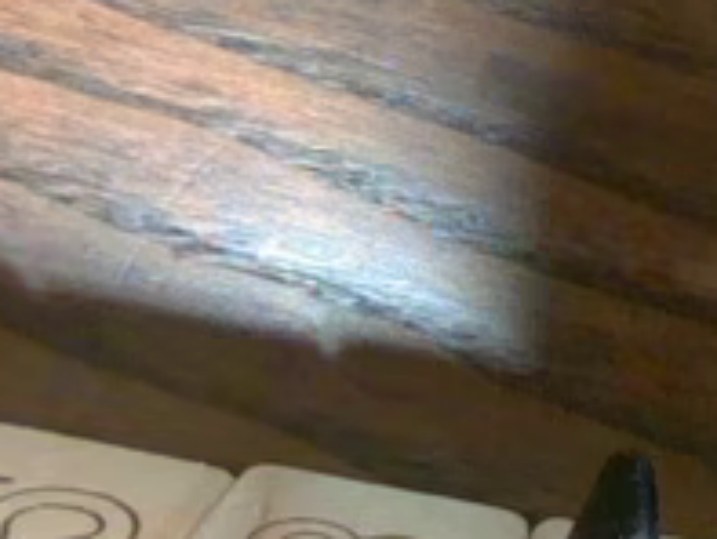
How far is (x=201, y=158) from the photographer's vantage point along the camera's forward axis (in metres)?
0.124

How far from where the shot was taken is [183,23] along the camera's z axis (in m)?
0.121

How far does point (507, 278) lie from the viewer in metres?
0.120

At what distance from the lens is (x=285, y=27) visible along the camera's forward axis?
0.391 feet

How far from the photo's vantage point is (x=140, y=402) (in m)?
0.132

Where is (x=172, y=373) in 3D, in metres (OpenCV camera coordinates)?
(-0.018, 0.010, 0.130)

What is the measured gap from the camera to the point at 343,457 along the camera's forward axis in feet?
0.421

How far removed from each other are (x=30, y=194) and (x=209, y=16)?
1.02 inches

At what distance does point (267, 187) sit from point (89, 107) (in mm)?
19

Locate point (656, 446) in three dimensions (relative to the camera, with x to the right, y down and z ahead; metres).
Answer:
(0.030, 0.018, 0.120)

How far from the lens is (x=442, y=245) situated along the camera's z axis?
0.121m

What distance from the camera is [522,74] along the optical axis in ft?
0.375

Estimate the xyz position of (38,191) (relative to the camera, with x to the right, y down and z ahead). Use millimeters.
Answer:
(-31, -8, 129)

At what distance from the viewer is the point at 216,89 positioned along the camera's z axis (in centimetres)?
12.2

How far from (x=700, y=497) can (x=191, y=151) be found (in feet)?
0.204
